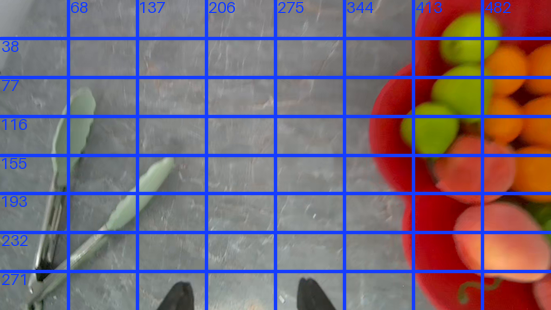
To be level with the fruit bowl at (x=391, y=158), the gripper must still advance 3.6 inches.
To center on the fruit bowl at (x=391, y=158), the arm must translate right.
